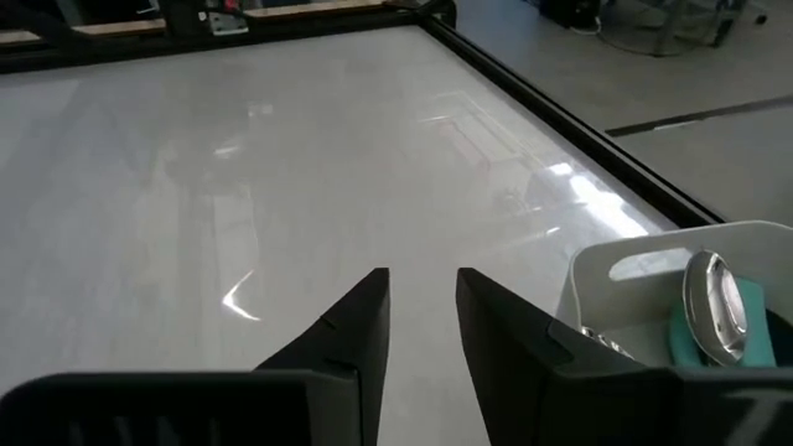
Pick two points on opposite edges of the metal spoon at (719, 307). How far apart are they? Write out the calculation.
True size ≈ 2.9 cm
Edges: (687, 315), (741, 302)
Size in pixels = √((741 − 687)² + (315 − 302)²) = 56 px
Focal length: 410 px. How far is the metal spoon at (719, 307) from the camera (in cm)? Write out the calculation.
Distance = focal length × true size ÷ size in pixels = 410 × 2.9 ÷ 56 = 21.2 cm
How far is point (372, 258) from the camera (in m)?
0.303
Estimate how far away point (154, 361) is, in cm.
24.1
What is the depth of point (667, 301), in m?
0.237
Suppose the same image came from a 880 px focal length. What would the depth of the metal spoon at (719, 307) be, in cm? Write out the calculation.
Distance = focal length × true size ÷ size in pixels = 880 × 2.9 ÷ 56 = 45.6 cm
